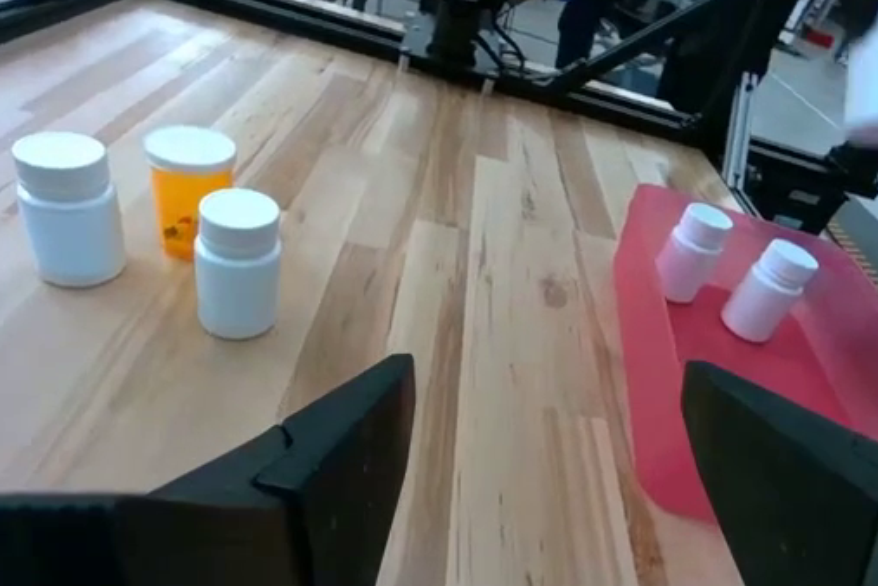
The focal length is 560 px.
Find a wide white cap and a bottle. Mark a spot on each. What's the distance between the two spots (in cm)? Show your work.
Wide white cap: pixel (238, 210), depth ≈ 26.8 cm
Bottle: pixel (70, 208), depth ≈ 26.7 cm
Gap across the image ≈ 8.2 cm
Depth gap = 26.8 − 26.7 = 0.1 cm
Straight-line distance = √(gap across the image² + depth gap²) = √(8.2² + 0.1²) = 8.2 cm
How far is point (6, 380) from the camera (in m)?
0.243
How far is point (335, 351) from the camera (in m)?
0.310
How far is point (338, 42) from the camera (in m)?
0.691
